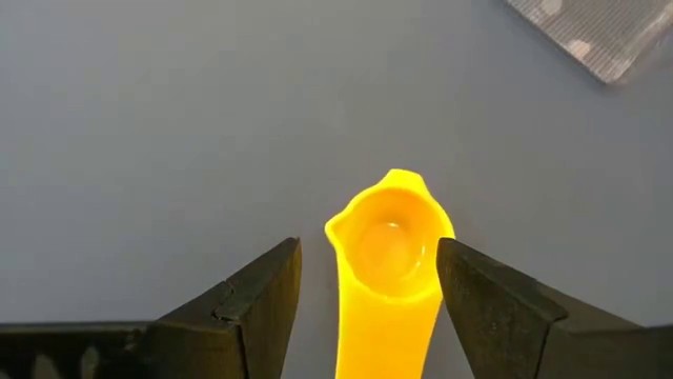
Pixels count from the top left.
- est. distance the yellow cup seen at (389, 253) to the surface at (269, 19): 159 mm
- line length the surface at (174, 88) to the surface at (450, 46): 170 mm
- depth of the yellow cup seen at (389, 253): 159 mm
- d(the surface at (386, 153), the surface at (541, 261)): 97 mm
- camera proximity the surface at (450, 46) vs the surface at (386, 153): the surface at (386, 153)
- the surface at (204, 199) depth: 171 mm
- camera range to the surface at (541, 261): 174 mm
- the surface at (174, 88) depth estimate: 191 mm
